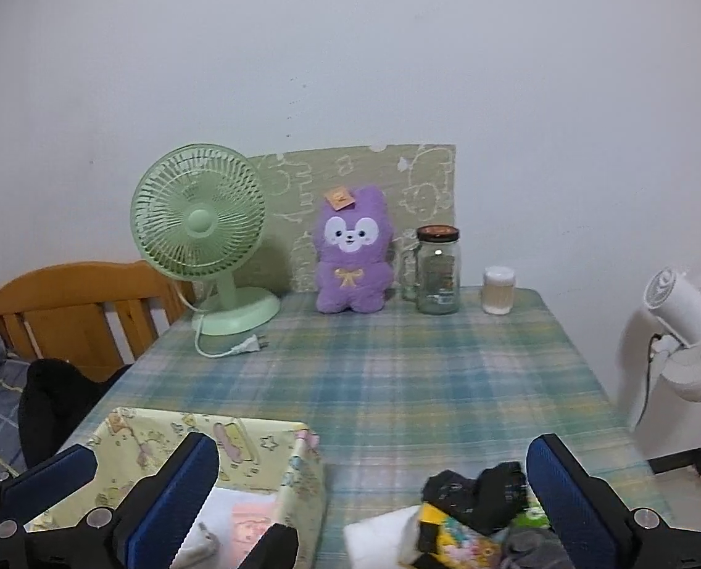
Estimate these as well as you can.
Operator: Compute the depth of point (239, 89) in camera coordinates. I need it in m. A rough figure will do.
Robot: 0.64
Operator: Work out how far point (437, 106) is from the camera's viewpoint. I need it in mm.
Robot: 619
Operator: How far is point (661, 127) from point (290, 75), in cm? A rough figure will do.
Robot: 75
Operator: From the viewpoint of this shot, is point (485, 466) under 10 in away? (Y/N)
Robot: N
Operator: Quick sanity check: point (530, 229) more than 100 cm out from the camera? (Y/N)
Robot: N
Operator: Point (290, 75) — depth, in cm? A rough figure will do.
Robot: 62
